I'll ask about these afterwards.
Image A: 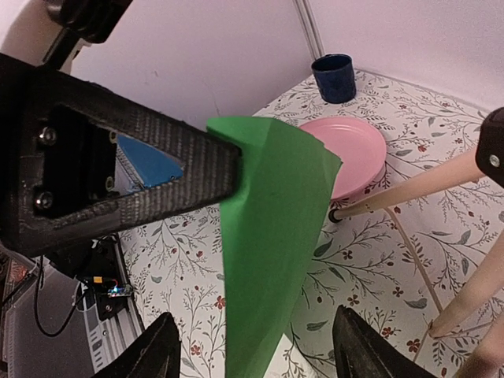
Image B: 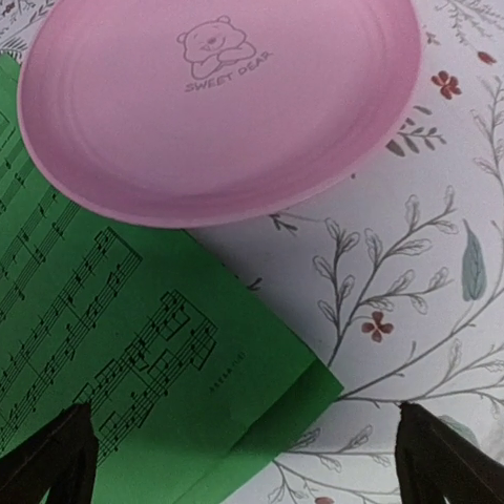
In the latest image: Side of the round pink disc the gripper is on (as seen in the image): right
